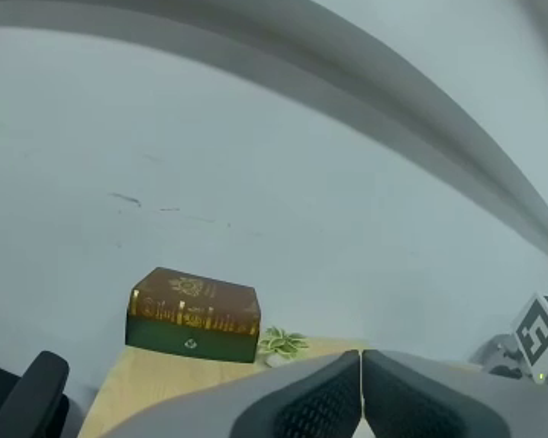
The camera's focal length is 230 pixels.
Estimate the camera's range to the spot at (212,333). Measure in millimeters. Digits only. 389
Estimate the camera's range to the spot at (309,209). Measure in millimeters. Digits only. 582
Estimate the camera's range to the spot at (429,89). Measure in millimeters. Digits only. 492
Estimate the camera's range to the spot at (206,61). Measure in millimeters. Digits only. 526
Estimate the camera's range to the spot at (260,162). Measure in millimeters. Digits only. 558
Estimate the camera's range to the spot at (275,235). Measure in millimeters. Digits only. 567
